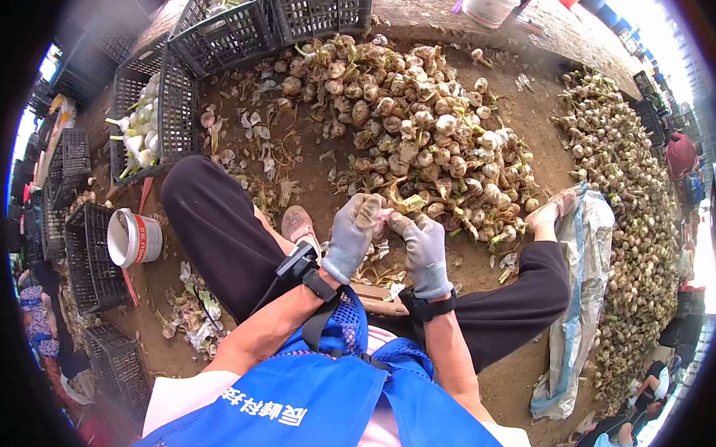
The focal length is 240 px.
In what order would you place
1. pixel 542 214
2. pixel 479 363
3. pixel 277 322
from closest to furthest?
pixel 277 322, pixel 479 363, pixel 542 214

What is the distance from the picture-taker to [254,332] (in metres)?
0.283

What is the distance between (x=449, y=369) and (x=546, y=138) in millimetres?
950

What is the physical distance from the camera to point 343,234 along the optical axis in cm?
32.6

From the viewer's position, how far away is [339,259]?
1.061ft

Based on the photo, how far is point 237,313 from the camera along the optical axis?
12.60 inches

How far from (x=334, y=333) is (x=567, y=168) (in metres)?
1.068

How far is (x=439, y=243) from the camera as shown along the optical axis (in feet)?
1.056

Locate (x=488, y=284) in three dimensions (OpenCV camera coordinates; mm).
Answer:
(408, 196, 654)

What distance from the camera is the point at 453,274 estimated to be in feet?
2.144

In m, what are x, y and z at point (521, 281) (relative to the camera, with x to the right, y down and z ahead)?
(0.323, 0.117, 0.380)

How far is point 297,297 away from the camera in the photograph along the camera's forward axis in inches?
12.28

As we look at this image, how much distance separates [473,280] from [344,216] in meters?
0.524

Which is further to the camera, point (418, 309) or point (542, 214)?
point (542, 214)

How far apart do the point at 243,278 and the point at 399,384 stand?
24.9cm

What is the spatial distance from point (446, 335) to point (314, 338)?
0.610ft

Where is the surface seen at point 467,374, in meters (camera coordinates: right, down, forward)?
(0.160, 0.229, 0.276)

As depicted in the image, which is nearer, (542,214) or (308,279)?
(308,279)

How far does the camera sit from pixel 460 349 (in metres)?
0.294

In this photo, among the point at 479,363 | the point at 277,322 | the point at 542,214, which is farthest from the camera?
the point at 542,214

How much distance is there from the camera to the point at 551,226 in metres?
0.542

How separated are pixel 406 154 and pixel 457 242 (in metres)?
0.301
